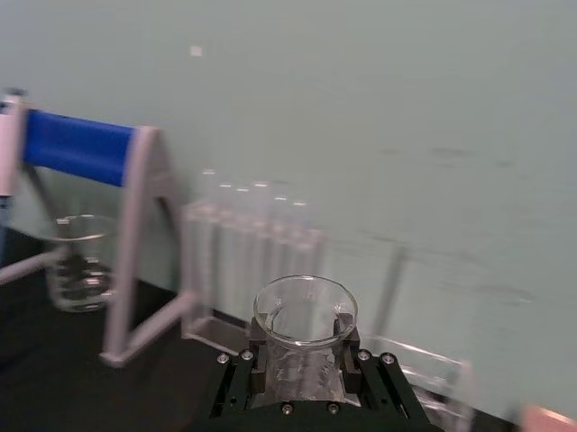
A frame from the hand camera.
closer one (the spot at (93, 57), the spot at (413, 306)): the spot at (413, 306)
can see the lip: yes
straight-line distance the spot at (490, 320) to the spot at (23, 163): 594 millimetres
